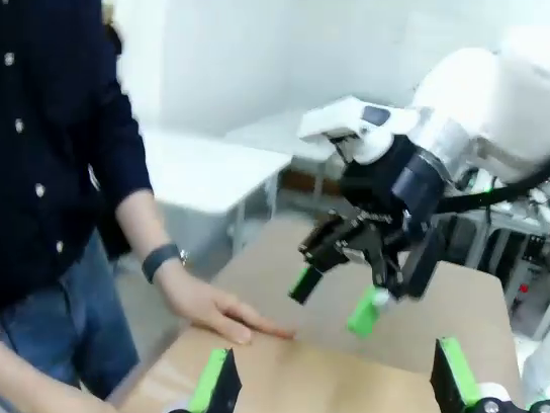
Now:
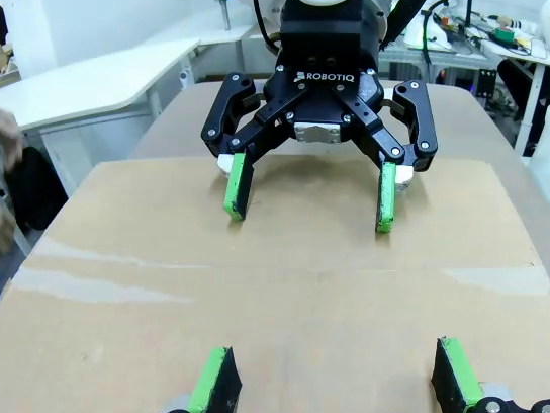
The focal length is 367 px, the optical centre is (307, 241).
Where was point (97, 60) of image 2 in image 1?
[198, 144]
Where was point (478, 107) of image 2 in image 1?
[502, 302]
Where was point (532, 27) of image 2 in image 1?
out of view
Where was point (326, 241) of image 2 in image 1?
out of view
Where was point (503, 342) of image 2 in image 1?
out of view
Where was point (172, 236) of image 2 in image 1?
[259, 397]
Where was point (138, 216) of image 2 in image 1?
hidden
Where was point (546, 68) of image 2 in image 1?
out of view
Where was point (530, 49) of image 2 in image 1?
out of view
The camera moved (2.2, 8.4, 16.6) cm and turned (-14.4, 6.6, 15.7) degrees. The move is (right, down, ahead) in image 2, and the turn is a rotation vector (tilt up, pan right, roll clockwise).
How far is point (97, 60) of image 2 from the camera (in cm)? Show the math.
Same point in image 1: (198, 144)
Lens distortion: too large to triangulate
Depth ≈ 103.9 cm
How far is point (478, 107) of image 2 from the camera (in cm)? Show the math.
Same point in image 1: (502, 302)
Lens distortion: too large to triangulate
Depth ≈ 59.6 cm
